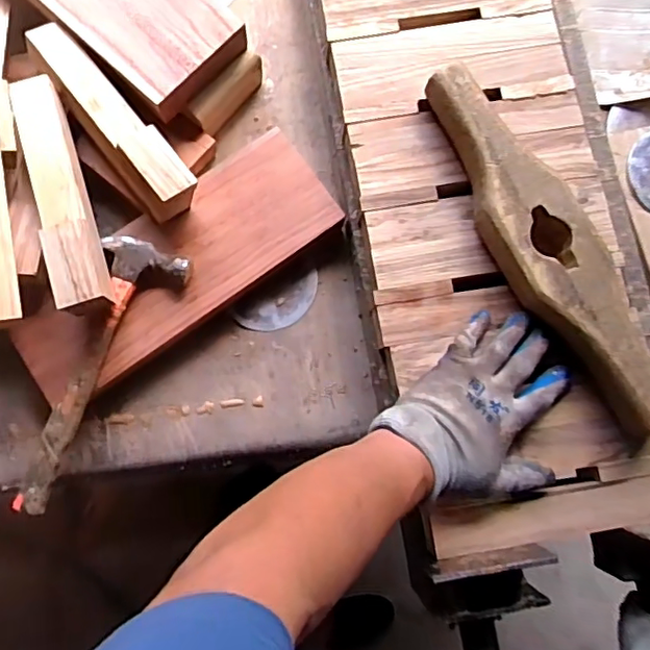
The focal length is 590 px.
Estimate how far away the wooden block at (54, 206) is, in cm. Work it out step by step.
Opposite edges: (29, 78), (85, 303)
Actual size ~ 24.1 cm
Size in the image = sqrt((85 - 29)**2 + (303 - 78)**2) = 232 px
Distance = focal length * actual size / size in the image = 590 * 24.1 / 232 = 61.3 cm
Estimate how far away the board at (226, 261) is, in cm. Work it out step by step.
Opposite edges: (28, 368), (313, 170)
Actual size ~ 38.4 cm
Size in the image = sqrt((313 - 28)**2 + (368 - 170)**2) = 347 px
Distance = focal length * actual size / size in the image = 590 * 38.4 / 347 = 65.3 cm
